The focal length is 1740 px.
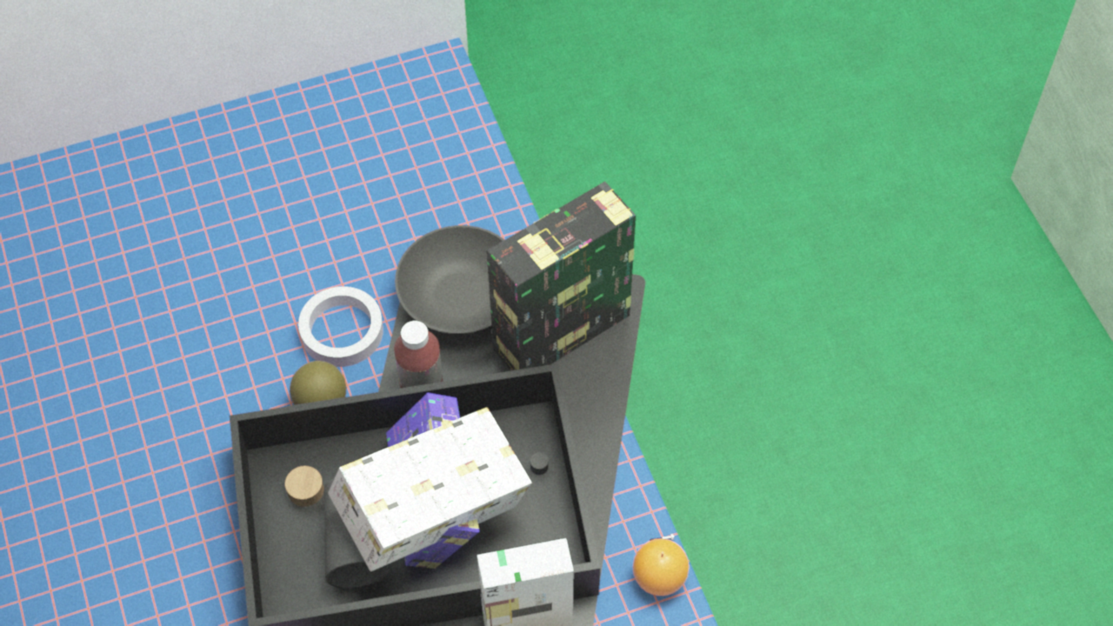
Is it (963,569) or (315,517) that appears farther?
(963,569)

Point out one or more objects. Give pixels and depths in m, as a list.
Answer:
- box (562, 279): 1.959 m

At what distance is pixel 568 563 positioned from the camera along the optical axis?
1.776m

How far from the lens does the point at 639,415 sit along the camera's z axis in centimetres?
309.6

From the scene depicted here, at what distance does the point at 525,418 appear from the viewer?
6.755ft

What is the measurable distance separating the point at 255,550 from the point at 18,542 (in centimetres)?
27.6

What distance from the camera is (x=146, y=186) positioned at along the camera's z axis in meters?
2.246

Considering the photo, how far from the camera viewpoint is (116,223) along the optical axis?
221.5 centimetres

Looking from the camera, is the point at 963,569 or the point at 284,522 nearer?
the point at 284,522

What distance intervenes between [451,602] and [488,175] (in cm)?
61.5

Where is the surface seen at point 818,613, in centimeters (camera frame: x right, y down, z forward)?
(43.6, 50.0, 289.6)

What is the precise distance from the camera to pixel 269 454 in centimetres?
203.5

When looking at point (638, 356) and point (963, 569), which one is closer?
point (963, 569)

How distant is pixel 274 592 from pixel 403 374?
0.291m

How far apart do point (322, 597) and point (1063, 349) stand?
172.4 cm

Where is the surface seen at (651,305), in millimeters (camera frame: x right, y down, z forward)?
(176, -14, 3218)

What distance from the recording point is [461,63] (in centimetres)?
235.4

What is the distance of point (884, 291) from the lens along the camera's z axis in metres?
3.233
